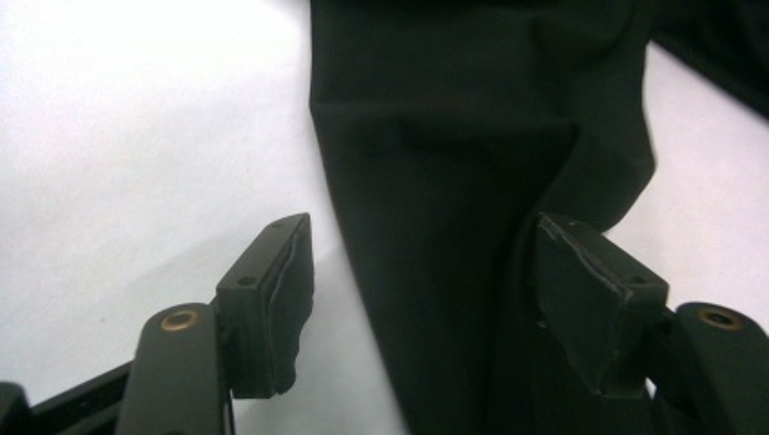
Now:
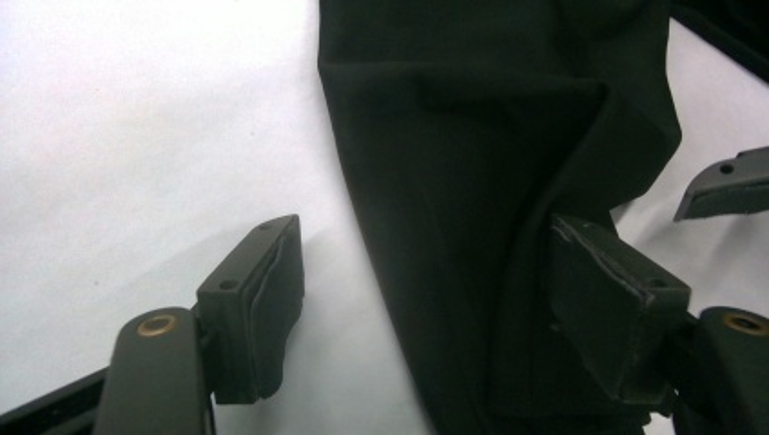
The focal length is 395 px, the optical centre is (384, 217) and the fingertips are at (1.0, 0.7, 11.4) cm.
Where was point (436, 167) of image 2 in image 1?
[421, 199]
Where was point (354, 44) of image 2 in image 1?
[344, 82]
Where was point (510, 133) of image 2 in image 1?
[492, 167]
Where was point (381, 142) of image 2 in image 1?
[370, 176]
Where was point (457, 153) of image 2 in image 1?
[442, 185]
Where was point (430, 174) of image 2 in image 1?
[416, 206]
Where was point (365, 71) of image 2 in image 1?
[353, 112]
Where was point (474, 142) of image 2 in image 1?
[457, 175]
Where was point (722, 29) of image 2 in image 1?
[700, 56]
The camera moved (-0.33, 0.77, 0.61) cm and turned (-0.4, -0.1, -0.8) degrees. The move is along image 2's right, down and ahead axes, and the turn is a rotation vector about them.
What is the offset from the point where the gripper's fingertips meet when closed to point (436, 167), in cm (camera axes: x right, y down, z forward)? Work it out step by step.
Match in image 1: (421, 199)
Lens distortion: small
Corrected for the turn = (421, 199) rotated by (0.4, 0.1, 0.8) degrees = (422, 197)
Shift in y = 197 - 167 = 30 px
Pixels from centre = 197 - 217 = -20 px
Depth = (focal length * move down - pixels from centre * move ahead) / shift = (395 * 0.77 - (-20) * 0.61) / 30 = (304.15 - (-12.2)) / 30 = 316.35 / 30 = 10.5 cm
Right of the camera = (x - centre x) * depth / focal length = (436 - 384) * 10.5 / 395 = 1.4 cm
Down from the camera = (y - centre y) * depth / focal length = (167 - 217) * 10.5 / 395 = -1.3 cm
Offset = (right, down, depth) - fingertips = (1.4, -1.3, 10.5) - (1.0, 0.7, 11.4) = (0.4, -2.0, -0.9) cm
Would closing now pinch that exact spot? no
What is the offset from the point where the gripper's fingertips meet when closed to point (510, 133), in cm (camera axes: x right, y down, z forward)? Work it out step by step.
Match in image 1: (492, 167)
Lens distortion: small
Corrected for the turn = (492, 167) rotated by (0.4, 0.1, 0.8) degrees = (494, 166)
Shift in y = 166 - 133 = 33 px
Pixels from centre = 166 - 217 = -51 px
Depth = (focal length * move down - pixels from centre * move ahead) / shift = (395 * 0.77 - (-51) * 0.61) / 33 = (304.15 - (-31.11)) / 33 = 335.26 / 33 = 10.2 cm
Right of the camera = (x - centre x) * depth / focal length = (510 - 384) * 10.2 / 395 = 3.3 cm
Down from the camera = (y - centre y) * depth / focal length = (133 - 217) * 10.2 / 395 = -2.2 cm
Offset = (right, down, depth) - fingertips = (3.3, -2.2, 10.2) - (1.0, 0.7, 11.4) = (2.3, -2.9, -1.2) cm
Would closing now pinch that exact spot? no
